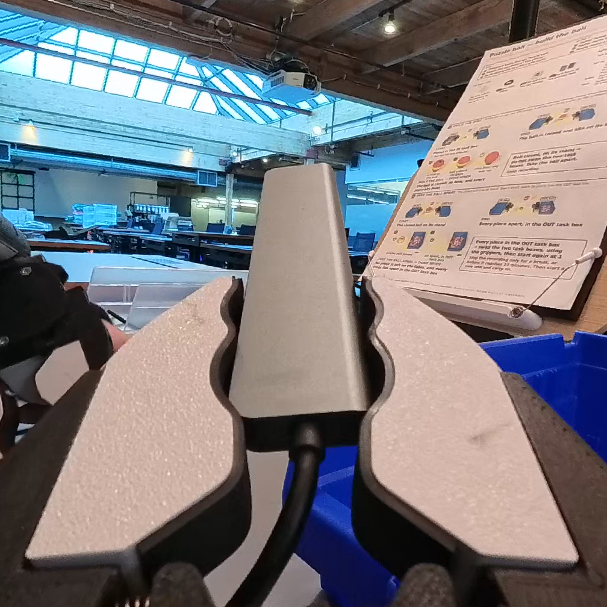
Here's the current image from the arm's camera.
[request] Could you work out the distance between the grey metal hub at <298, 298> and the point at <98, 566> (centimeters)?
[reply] 7.1 cm
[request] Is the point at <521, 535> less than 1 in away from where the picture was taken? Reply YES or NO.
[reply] NO
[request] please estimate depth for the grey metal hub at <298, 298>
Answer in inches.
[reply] 4.7 in
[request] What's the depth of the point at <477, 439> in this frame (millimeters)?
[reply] 79 mm
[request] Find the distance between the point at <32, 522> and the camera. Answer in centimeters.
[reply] 6.5 cm
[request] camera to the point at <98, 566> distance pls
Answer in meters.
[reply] 0.061 m
